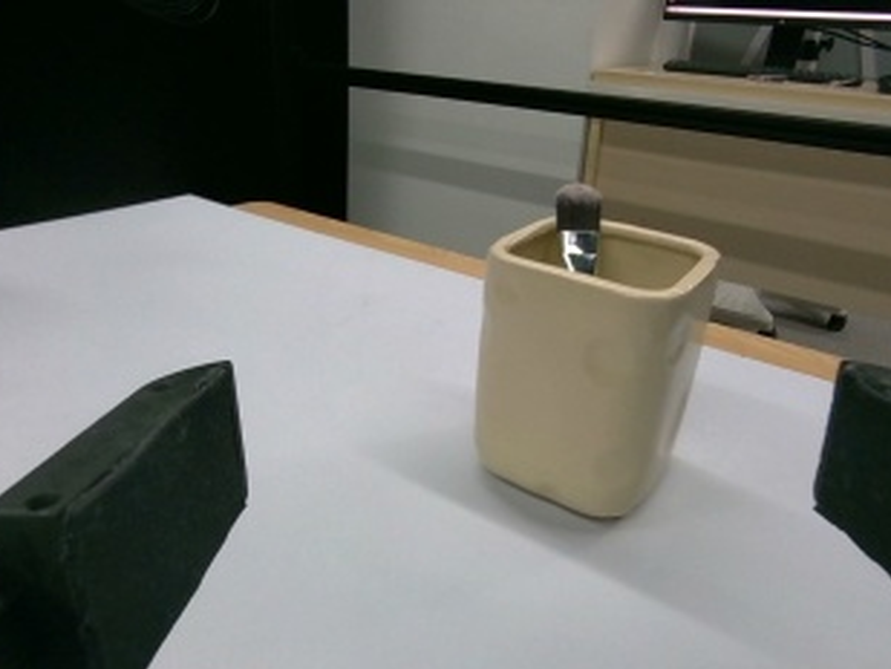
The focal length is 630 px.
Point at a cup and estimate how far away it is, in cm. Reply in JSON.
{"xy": [589, 338], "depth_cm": 22.7}
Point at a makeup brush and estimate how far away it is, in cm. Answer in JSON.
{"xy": [581, 200], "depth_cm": 28.4}
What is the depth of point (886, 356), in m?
1.828
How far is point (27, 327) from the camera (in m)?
0.398
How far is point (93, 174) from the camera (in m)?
1.298
